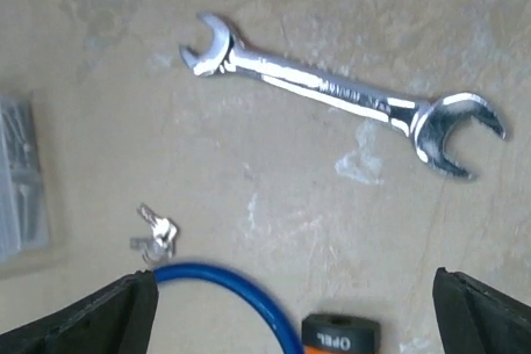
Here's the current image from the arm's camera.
If the wrench at 424,120 were nudged away from the picture's centre line, which way would it travel, right or left?
right
Scanning sideways across the image, starting from which edge, left or right, would the wrench at 424,120 turn up sooner?
right
